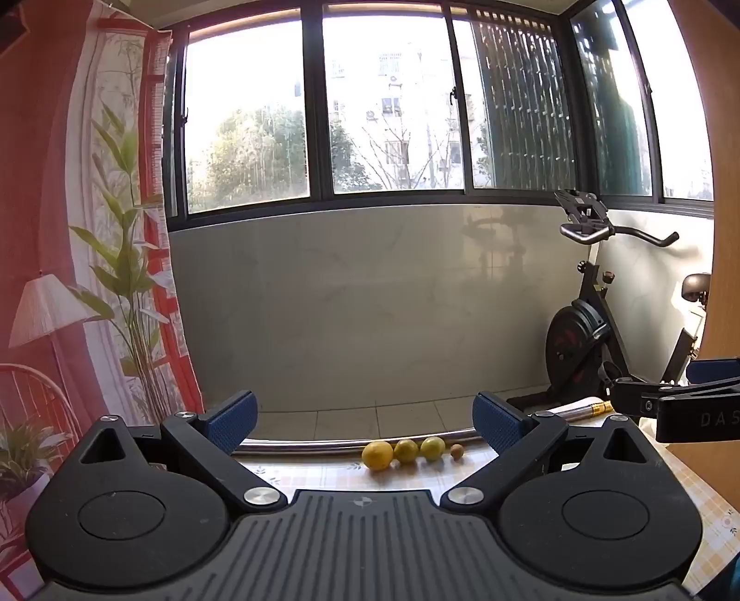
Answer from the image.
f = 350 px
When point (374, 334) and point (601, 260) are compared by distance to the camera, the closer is point (601, 260).
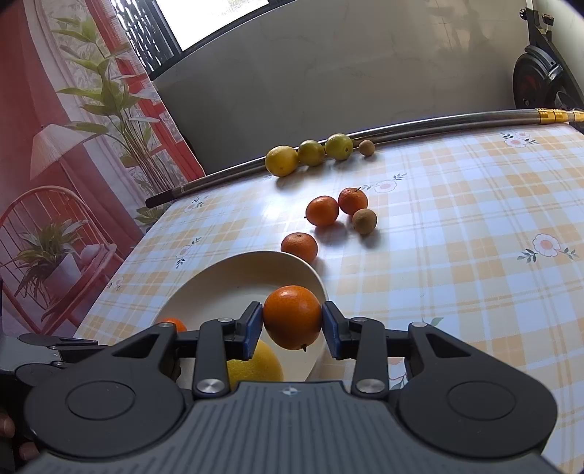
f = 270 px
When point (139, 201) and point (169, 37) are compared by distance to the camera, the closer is point (139, 201).
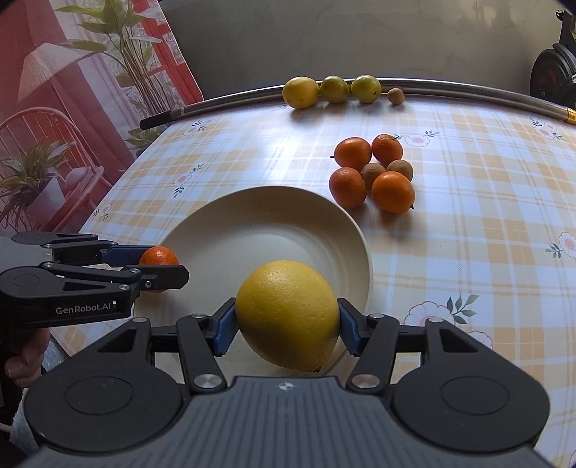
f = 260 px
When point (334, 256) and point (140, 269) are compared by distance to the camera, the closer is point (140, 269).
